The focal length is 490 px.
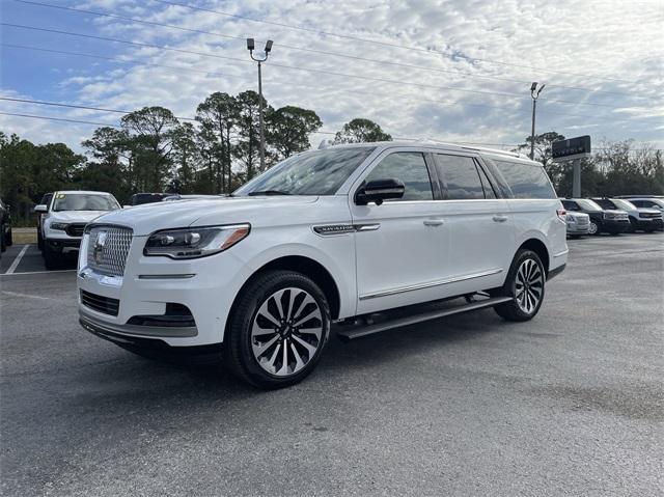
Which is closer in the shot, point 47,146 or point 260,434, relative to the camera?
point 260,434

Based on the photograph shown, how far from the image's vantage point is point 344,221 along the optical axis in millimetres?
3945

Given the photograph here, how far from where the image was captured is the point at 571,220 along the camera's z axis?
21109mm

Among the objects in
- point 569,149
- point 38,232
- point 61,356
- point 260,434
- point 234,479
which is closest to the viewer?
point 234,479

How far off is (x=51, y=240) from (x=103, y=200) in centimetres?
220

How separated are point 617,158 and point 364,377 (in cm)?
7316

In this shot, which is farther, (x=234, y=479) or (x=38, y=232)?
(x=38, y=232)

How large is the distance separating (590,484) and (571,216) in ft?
68.7

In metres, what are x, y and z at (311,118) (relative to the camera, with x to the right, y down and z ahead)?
(-2.15, -13.78, 52.50)

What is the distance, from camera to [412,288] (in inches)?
175

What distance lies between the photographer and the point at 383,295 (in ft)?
13.8

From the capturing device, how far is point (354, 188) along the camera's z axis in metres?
4.10

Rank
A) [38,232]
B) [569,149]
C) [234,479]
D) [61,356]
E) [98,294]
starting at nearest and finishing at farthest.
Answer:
[234,479]
[98,294]
[61,356]
[38,232]
[569,149]

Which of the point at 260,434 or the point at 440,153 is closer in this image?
the point at 260,434

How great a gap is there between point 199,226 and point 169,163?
54.0 meters

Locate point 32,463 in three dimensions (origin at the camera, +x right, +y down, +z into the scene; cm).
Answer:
(-160, 115, 265)

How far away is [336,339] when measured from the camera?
5.08 m

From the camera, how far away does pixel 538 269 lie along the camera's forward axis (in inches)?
234

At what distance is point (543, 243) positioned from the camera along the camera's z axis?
6.05 m

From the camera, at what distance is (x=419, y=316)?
449cm

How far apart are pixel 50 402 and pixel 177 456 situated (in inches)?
54.3

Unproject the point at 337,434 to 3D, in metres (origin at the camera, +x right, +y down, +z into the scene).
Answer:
(0.03, 1.11, 2.96)

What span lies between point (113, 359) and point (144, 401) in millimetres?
1149
